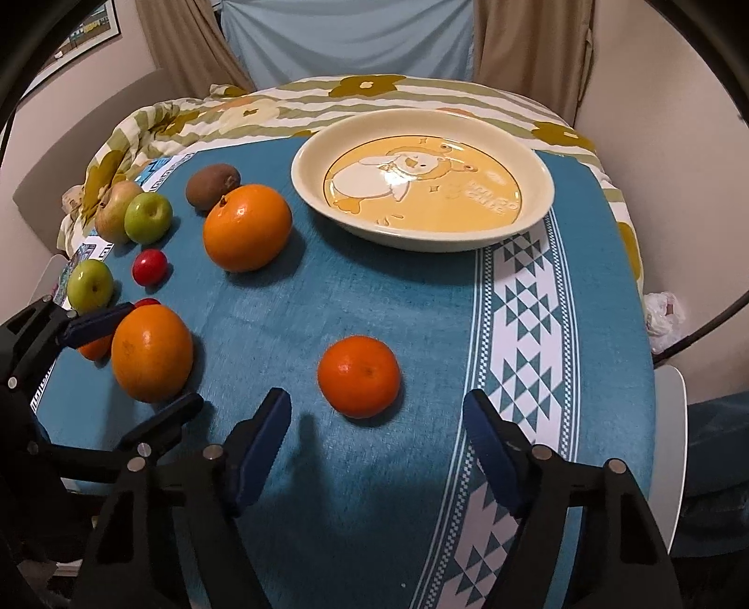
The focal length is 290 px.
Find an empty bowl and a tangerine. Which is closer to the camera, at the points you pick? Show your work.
Empty bowl: pixel (531, 158), depth: about 18.7 cm
Tangerine: pixel (359, 376), depth: about 11.6 cm
Compare the depths: 11.6 < 18.7
Answer: tangerine
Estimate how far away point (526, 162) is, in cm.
19.1
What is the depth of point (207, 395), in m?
0.143
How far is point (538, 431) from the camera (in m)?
0.123
